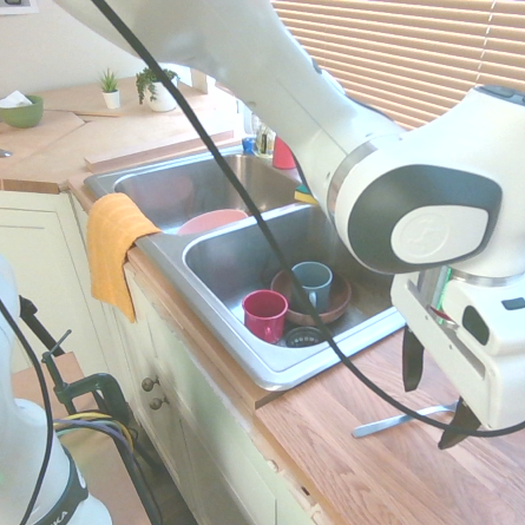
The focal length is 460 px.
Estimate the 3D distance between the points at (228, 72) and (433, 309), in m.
0.268
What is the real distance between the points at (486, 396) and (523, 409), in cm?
2.8
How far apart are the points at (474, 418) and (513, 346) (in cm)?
12.6
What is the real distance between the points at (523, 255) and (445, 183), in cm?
11.4
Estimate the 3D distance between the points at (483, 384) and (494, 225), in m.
0.143
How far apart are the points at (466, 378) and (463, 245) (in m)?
0.148
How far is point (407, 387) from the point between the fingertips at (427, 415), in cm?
4.0
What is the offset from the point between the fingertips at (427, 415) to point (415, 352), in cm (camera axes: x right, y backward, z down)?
-1.5, 0.6, -7.3
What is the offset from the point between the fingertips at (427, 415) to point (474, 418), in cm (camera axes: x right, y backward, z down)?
1.9, 8.3, -2.2
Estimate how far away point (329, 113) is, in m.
0.383
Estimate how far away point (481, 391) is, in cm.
39.3
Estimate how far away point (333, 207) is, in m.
0.347
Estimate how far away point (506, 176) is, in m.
0.318
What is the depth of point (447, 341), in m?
0.434
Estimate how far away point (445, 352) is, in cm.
44.0
